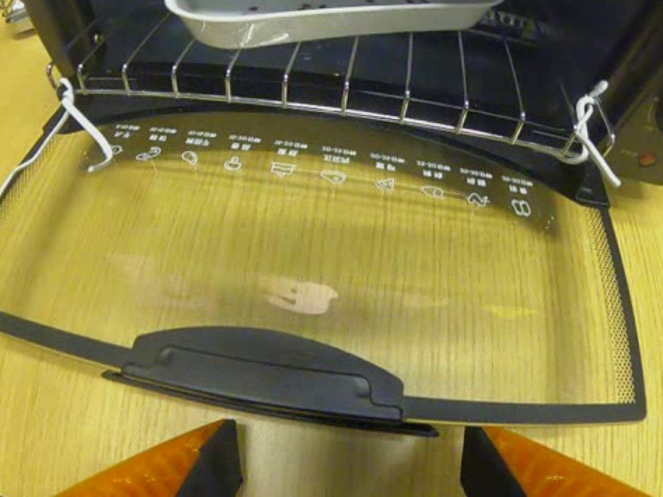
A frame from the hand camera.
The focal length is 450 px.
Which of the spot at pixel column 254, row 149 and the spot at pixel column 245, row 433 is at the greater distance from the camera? the spot at pixel column 254, row 149
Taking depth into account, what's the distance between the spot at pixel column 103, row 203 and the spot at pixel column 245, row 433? about 5.1 in
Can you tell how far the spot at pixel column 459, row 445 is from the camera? about 5.8 in
